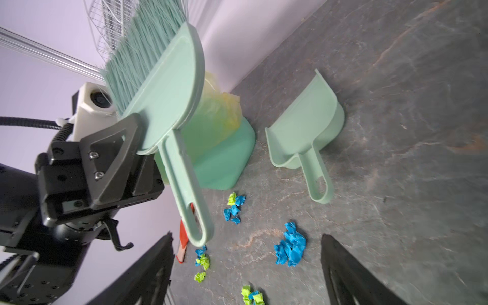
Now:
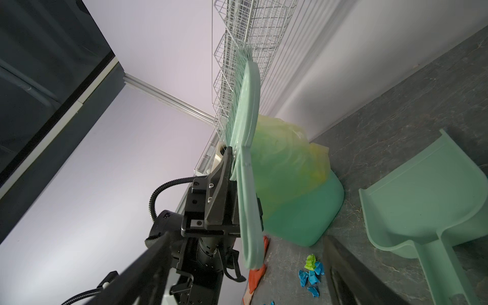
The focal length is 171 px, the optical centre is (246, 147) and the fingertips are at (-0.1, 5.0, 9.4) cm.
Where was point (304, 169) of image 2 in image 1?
[218, 117]
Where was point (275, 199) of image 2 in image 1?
[193, 151]
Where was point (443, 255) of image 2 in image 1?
[314, 157]
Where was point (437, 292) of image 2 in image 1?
[310, 180]
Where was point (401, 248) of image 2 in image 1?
[291, 161]
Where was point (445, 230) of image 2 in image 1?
[314, 140]
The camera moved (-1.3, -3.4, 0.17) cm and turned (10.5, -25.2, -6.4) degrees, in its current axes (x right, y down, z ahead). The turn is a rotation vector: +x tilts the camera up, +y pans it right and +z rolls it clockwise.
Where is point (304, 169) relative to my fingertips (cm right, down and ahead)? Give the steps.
In image 1: (218, 117)
Lens distortion: small, but non-square pixels can throw off triangulation
Depth by eye ≈ 33.4 cm
Right of the camera ≈ 11.3 cm
Down from the camera ≈ 4.1 cm
From the fingertips = (right, down, depth) − fingertips = (11.3, 4.1, 33.4) − (-0.1, 5.0, 9.4) = (11.4, -0.9, 24.0) cm
If I closed now, would that point be between the fingertips? no
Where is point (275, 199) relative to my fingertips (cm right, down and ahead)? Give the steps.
In image 1: (193, 151)
Lens distortion: small, but non-square pixels can throw off triangulation
Depth by eye ≈ 33.8 cm
Right of the camera ≈ 5.6 cm
Down from the camera ≈ 9.8 cm
From the fingertips = (right, down, depth) − fingertips = (5.6, 9.8, 33.8) − (-0.1, 5.0, 9.4) = (5.7, 4.8, 24.4) cm
If I closed now, would that point be between the fingertips? no
